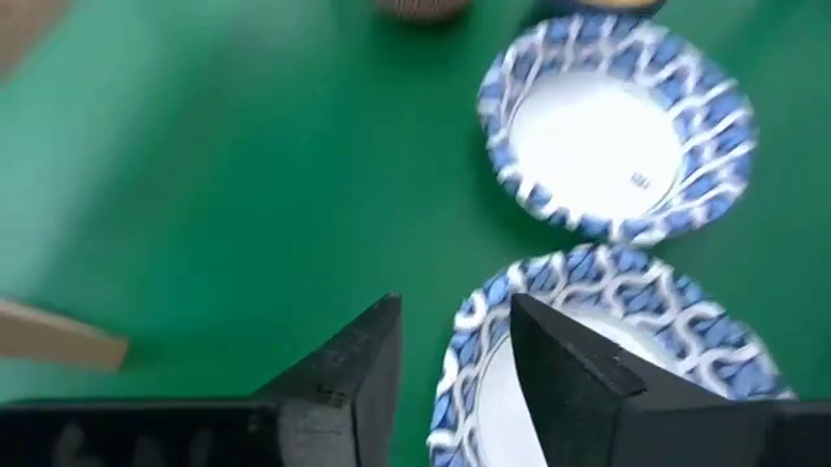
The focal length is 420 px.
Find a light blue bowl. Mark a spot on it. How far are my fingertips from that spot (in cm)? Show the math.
Where the fingertips would meet: pixel (458, 311), depth ~ 11.0 cm
Light blue bowl: pixel (613, 47), depth ~ 32.4 cm
Forward = object depth - fingertip depth = 32.4 - 11.0 = 21.4 cm
Right of the fingertips ~ 14.1 cm
Down from the fingertips ~ -16.7 cm
Straight-line distance = sqrt(forward**2 + right**2 + down**2) = sqrt(21.4**2 + 14.1**2 + (-16.7)**2) = 30.6 cm
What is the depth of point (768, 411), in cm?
3.7
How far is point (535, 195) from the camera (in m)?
0.261
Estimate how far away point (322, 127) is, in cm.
33.7
